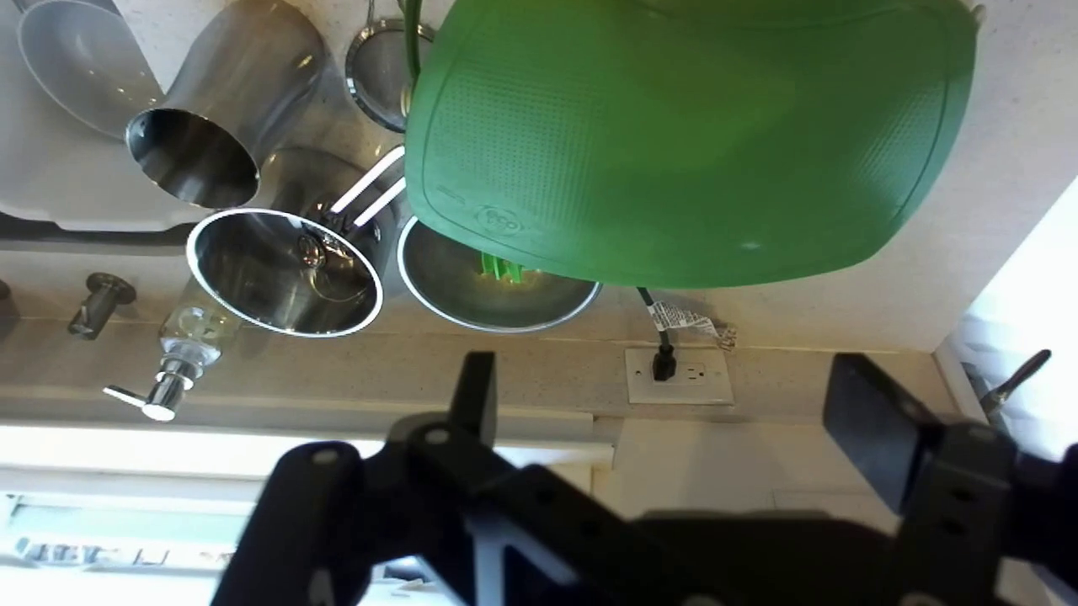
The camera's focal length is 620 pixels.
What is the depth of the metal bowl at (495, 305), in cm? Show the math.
Actual span ~ 18.5 cm
Opposite edges: (398, 257), (570, 318)
Span in the image = sqrt((570 - 398)**2 + (318 - 257)**2) = 182 px
Depth = focal length * actual span / span in the image = 620 * 18.5 / 182 = 63.0 cm
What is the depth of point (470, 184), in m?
0.301
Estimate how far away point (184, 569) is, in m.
0.710
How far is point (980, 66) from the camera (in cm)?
48.1
